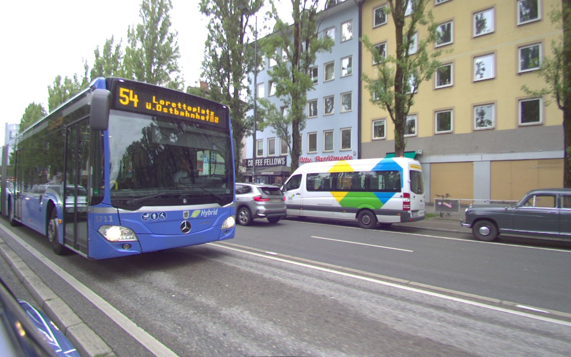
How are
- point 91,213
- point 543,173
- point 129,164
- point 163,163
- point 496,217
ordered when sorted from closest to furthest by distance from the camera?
1. point 91,213
2. point 163,163
3. point 129,164
4. point 496,217
5. point 543,173

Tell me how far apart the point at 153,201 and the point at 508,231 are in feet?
30.3

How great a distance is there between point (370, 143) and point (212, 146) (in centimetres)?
1886

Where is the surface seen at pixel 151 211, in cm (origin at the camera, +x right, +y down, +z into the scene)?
(-207, 54, 474)

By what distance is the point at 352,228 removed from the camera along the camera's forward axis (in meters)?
11.0

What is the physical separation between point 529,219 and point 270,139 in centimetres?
2407

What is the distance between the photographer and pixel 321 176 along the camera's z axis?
14.2 meters

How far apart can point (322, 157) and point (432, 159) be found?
350 inches

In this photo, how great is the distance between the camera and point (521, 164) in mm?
16761

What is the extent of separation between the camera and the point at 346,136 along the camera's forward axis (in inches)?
1121

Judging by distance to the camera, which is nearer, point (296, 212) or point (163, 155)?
point (163, 155)

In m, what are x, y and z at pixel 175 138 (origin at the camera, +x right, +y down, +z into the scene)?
(-1.94, -0.70, 5.46)

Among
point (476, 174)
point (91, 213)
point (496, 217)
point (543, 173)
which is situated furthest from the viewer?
point (476, 174)

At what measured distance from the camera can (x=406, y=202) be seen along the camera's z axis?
32.5ft

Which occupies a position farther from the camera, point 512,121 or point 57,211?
point 512,121

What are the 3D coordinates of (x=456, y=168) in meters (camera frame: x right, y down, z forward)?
(11.21, -0.53, 18.93)

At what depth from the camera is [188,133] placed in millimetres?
5598

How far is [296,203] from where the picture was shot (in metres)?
10.9

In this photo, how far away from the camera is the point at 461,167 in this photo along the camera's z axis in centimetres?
1874

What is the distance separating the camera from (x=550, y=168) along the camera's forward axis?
16.0m

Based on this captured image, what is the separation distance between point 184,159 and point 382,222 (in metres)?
7.13

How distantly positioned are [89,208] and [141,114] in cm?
166

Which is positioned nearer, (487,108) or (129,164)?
(129,164)
